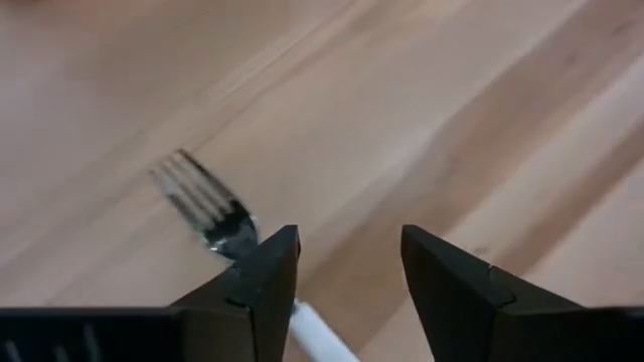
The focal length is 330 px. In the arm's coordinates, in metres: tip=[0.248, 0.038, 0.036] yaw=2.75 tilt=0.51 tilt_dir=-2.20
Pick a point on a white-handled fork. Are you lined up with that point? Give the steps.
White-handled fork: pixel (206, 205)
Where the gripper would land: (332, 238)
Offset right in the picture ≈ -0.059 m
Offset up in the picture ≈ 0.015 m
Picture right, in the arm's axes = (cos(yaw), sin(yaw)) = (cos(2.75), sin(2.75)) = (-0.924, 0.382)
Picture up, in the arm's axes = (-sin(yaw), cos(yaw)) = (-0.382, -0.924)
Move = offset right × picture right + offset up × picture up = -0.059 × (-0.924, 0.382) + 0.015 × (-0.382, -0.924) = (0.049, -0.036) m
New position = tip + move = (0.248, 0.038) + (0.049, -0.036) = (0.297, 0.002) m
Length of the move = √(0.049² + (-0.036)²) = 0.061 m
Lined up (within 0.02 m)? 0.061 ≥ 0.02, so no
